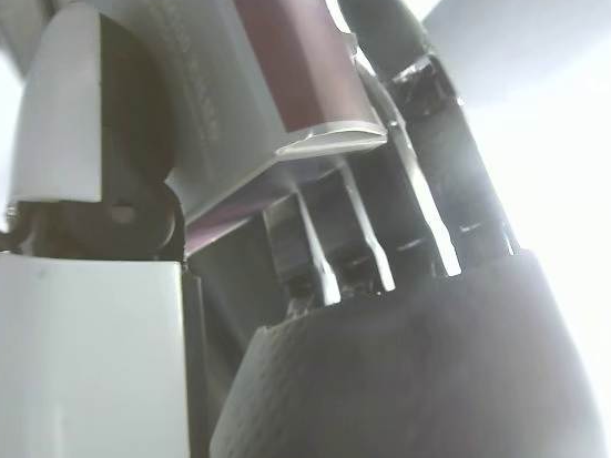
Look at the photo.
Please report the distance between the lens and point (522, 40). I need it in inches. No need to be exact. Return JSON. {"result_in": 12}
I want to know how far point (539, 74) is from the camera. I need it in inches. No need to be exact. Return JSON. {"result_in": 13}
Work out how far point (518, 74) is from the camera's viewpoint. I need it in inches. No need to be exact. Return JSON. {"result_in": 13}
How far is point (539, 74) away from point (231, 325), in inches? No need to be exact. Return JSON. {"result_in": 32}
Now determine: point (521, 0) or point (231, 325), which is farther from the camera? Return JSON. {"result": "point (231, 325)"}
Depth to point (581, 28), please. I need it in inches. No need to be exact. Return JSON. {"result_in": 11}
